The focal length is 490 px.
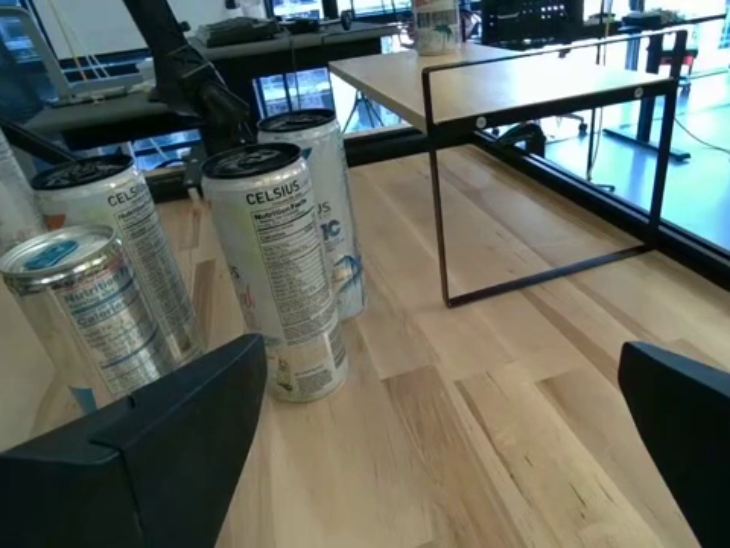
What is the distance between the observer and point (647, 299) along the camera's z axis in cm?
36.3

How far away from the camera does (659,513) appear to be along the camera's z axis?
0.222 metres

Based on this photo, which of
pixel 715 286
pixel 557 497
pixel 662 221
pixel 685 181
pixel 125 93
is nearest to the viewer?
pixel 557 497

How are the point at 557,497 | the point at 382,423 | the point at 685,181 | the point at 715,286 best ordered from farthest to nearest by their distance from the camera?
the point at 685,181 → the point at 715,286 → the point at 382,423 → the point at 557,497

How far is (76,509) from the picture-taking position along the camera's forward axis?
0.168ft

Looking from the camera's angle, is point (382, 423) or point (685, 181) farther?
point (685, 181)

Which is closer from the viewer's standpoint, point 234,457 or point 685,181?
point 234,457

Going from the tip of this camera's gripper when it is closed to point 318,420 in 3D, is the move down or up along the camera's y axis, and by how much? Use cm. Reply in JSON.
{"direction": "down", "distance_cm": 7.3}

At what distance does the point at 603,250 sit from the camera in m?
0.434

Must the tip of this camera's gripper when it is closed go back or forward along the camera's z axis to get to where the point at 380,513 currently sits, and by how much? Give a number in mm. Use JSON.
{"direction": "forward", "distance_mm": 141}

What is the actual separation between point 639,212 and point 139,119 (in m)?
0.961

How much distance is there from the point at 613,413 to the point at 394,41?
1027 mm

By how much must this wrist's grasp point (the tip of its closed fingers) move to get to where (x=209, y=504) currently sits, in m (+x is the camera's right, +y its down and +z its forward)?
(-0.045, 0.018, -0.027)

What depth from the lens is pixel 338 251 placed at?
1.191 ft

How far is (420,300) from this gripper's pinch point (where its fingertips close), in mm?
304

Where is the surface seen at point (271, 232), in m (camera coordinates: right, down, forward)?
(-0.048, -0.022, 0.262)

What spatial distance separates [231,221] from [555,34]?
8.160 ft

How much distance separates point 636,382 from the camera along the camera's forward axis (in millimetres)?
98

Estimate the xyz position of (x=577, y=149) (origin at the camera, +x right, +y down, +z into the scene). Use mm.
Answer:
(1423, -832, 3183)

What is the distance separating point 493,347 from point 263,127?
0.220 metres

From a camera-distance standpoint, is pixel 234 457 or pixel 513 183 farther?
pixel 513 183

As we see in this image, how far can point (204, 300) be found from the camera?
463 mm

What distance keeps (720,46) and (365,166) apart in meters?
4.971

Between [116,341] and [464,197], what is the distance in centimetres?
42.3

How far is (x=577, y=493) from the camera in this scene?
239 mm

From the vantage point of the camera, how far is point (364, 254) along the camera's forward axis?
493 mm

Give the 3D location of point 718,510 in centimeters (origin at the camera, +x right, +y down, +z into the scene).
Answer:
(5.9, 3.9, 7.6)
